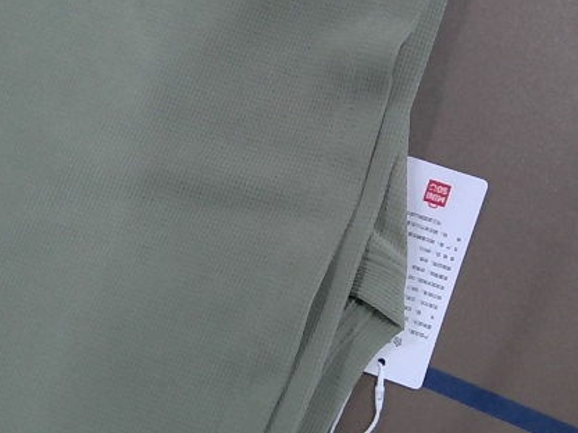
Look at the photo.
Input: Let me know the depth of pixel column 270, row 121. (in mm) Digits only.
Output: 298
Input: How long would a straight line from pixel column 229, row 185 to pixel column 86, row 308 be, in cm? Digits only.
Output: 8.6
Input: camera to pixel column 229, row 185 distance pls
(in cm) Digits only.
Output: 29.5
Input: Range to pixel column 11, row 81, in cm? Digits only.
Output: 30.9
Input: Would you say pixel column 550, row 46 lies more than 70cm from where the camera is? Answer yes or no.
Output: no
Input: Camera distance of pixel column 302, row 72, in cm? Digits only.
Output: 29.7
